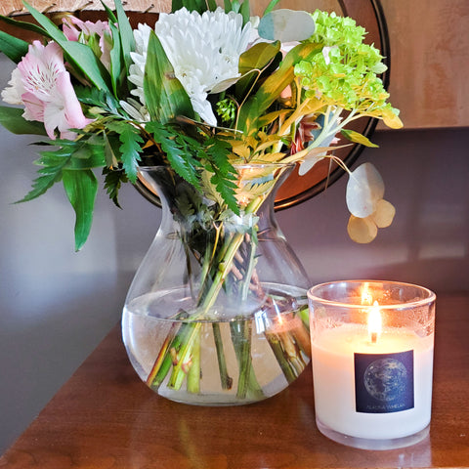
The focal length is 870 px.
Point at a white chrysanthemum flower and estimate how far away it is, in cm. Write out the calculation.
Pixel: (195, 53)
Endpoints: (131, 65), (247, 45)
Span in the image = sqrt((247 - 131)**2 + (65 - 45)**2) = 118 px
Physical span ~ 8.1 cm
Depth = focal length * physical span / span in the image = 870 * 8.1 / 118 = 59.7 cm
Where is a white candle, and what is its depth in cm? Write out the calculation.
Pixel: (381, 390)
Endpoints: (312, 362), (431, 399)
Span in the image = sqrt((431 - 312)**2 + (399 - 362)**2) = 125 px
Physical span ~ 8.9 cm
Depth = focal length * physical span / span in the image = 870 * 8.9 / 125 = 61.9 cm
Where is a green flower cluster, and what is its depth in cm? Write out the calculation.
Pixel: (345, 69)
Endpoints: (313, 14), (391, 126)
Span in the image = sqrt((391 - 313)**2 + (126 - 14)**2) = 136 px
Physical span ~ 9.5 cm
Depth = focal length * physical span / span in the image = 870 * 9.5 / 136 = 60.8 cm
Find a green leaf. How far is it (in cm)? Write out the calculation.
Pixel: (274, 87)
Endpoints: (239, 129), (310, 43)
Span in the image = sqrt((310 - 239)**2 + (129 - 43)**2) = 112 px
Physical span ~ 8.1 cm
Depth = focal length * physical span / span in the image = 870 * 8.1 / 112 = 62.9 cm
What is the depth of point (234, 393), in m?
0.679
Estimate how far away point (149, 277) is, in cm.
69.7
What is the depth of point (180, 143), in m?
0.607
